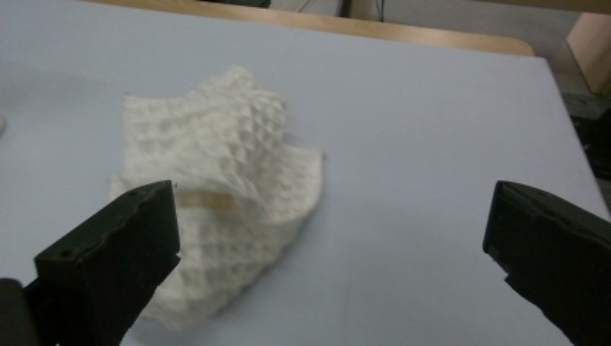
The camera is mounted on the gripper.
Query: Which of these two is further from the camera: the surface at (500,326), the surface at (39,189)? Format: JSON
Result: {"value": "surface at (39,189)"}
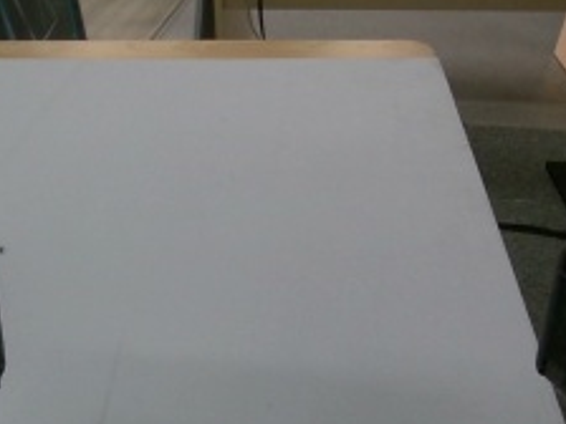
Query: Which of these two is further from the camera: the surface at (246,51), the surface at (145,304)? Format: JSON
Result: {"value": "surface at (246,51)"}
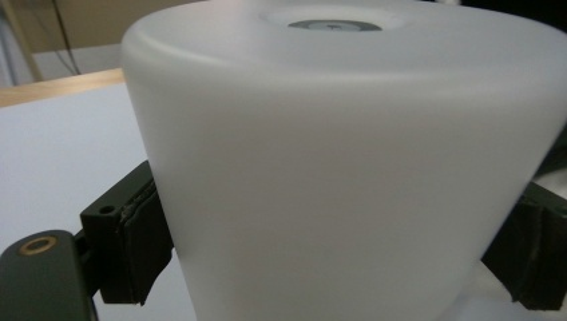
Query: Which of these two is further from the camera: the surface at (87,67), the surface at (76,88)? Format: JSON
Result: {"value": "surface at (87,67)"}
